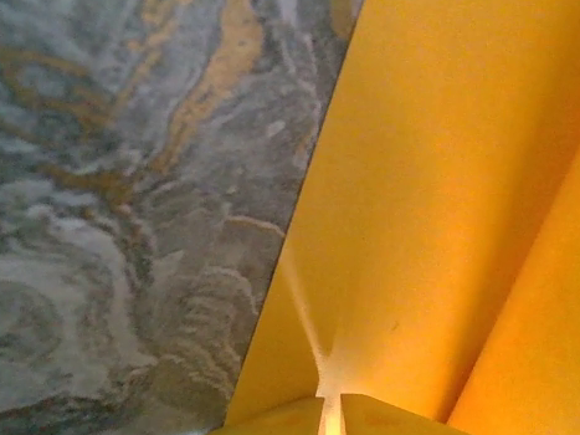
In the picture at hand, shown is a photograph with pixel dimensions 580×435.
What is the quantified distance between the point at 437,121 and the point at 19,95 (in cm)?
5.0

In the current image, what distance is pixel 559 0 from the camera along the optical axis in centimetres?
6.8

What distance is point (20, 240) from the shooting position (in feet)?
0.143

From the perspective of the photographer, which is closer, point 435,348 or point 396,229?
point 396,229

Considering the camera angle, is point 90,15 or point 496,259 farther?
point 496,259

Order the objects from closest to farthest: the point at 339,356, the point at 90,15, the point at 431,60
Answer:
the point at 90,15, the point at 431,60, the point at 339,356

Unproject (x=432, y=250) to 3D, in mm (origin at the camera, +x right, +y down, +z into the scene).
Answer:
(25, 6, 83)

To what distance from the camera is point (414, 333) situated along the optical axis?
94 mm

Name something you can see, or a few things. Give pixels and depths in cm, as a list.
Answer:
- paper (478,188): 8.1 cm

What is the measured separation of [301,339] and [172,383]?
0.021 meters

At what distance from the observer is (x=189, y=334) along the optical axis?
6.2 cm

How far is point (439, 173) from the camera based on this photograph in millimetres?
73

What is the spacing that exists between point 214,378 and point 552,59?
7.0 centimetres

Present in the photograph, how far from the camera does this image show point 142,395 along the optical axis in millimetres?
62

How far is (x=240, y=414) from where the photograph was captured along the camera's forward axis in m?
0.077

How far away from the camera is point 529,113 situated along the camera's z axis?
77 mm

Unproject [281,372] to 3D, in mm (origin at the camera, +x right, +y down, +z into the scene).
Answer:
(-1, 25, 77)

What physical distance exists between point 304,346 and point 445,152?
3.7 cm
